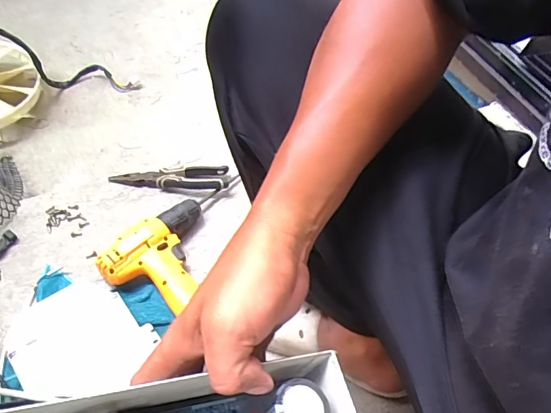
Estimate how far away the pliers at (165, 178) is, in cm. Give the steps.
Edge pixels: (108, 180), (237, 177)
Actual size across the view ≈ 22.1 cm
Size in pixels = √((237 - 108)² + (180 - 177)²) = 129 px
Focal length ≈ 430 px
Depth = focal length · actual size / size in pixels = 430 · 22.1 / 129 = 73.7 cm
